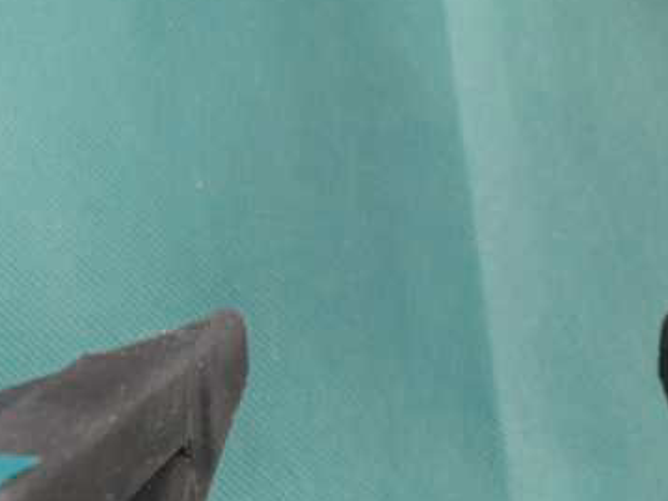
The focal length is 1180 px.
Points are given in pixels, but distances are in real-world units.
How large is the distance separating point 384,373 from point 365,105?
0.059 meters

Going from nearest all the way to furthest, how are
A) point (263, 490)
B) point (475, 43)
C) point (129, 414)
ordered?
point (129, 414) → point (263, 490) → point (475, 43)

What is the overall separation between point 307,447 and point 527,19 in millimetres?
107

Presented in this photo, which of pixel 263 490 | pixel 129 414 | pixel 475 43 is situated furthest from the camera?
pixel 475 43

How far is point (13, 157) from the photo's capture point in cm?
25.7

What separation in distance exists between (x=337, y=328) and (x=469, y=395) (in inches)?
1.22

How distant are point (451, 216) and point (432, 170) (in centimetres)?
1.1

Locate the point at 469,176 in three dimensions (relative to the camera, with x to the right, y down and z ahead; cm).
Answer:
(3.0, -1.6, 25.7)

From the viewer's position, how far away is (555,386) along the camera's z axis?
0.246 metres

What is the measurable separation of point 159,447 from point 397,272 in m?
0.120

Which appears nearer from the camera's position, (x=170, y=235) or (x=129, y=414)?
(x=129, y=414)

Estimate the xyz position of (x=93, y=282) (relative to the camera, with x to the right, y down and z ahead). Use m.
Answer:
(-0.050, 0.007, 0.251)

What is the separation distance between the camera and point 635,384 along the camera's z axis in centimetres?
24.7

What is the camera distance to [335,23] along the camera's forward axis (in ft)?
0.869

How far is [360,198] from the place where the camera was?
0.256m

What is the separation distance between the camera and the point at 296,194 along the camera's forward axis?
10.08 inches

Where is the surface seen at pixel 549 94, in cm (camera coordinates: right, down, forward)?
(4.8, -3.5, 26.1)

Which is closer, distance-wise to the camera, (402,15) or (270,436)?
(270,436)

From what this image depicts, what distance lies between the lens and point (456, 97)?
261 mm

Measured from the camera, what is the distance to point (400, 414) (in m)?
0.245

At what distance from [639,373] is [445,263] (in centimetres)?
4.7

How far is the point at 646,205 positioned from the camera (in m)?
0.256

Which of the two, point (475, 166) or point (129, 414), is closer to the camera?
point (129, 414)
